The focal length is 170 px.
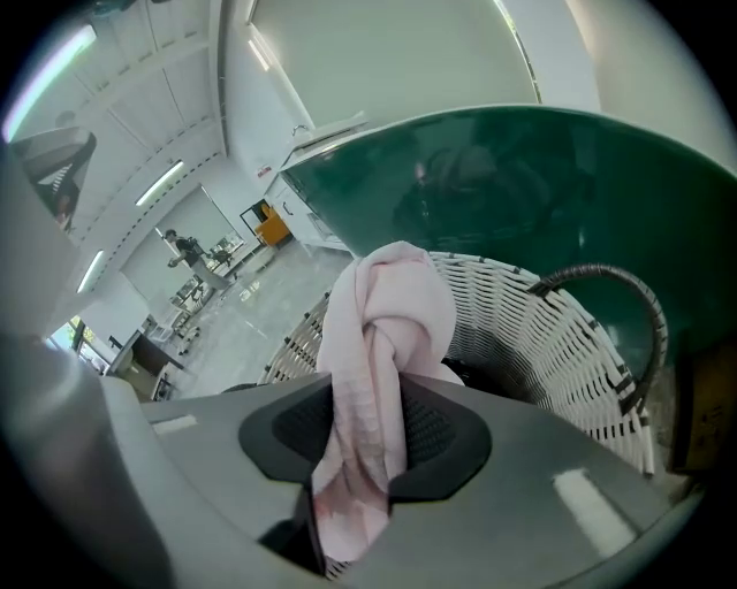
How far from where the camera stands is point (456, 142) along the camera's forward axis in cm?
12.5

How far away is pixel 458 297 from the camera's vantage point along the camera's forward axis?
237 mm

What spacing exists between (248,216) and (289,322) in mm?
4015

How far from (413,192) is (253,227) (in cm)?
481.1

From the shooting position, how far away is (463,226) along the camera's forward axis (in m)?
0.201

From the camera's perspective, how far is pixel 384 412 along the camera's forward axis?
81 mm

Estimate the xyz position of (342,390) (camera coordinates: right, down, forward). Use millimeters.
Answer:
(-13, 54, 83)

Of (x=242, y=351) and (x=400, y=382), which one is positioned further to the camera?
(x=242, y=351)

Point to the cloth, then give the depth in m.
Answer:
(386, 311), 0.095 m

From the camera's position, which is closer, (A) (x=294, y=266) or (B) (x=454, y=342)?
(B) (x=454, y=342)

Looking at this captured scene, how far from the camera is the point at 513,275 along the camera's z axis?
146mm

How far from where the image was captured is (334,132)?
0.680m

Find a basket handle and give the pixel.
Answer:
[610, 283]

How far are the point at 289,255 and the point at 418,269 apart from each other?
237.8 cm

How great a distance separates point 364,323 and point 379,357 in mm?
20

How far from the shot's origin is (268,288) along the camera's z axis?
172.3cm

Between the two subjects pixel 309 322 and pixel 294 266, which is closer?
pixel 309 322

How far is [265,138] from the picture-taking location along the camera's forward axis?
4.902 feet

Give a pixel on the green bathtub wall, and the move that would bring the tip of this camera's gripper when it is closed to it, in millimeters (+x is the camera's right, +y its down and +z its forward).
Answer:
(518, 196), offset (165, -149, 30)

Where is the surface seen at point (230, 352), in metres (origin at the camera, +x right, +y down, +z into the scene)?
(-1.182, 0.562, 1.225)
